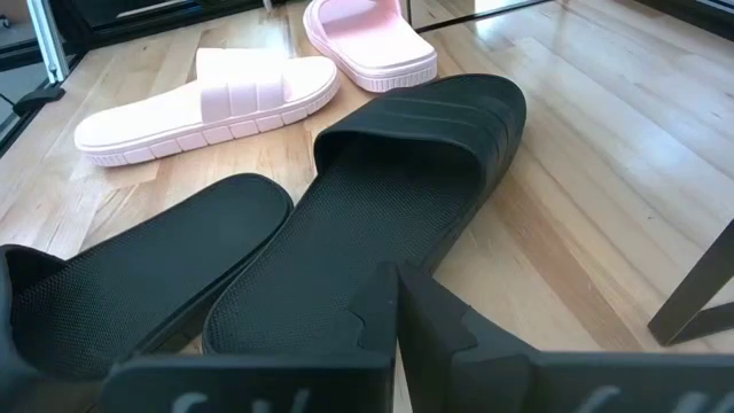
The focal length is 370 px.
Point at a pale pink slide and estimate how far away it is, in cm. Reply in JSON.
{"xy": [256, 91], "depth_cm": 32.8}
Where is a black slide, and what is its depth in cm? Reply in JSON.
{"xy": [414, 156], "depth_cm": 23.8}
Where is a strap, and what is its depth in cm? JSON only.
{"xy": [460, 113], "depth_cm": 21.5}
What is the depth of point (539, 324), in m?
0.186
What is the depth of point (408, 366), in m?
0.087
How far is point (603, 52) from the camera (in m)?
0.351
